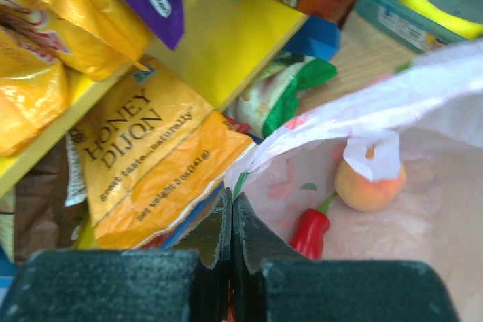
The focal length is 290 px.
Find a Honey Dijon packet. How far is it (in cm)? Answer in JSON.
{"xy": [159, 145], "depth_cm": 28.9}
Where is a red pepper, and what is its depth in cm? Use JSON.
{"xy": [307, 242], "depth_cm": 35.2}
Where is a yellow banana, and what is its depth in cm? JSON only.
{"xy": [469, 29], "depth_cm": 41.4}
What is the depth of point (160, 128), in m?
0.293
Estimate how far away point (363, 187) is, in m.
0.337
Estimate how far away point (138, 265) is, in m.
0.033
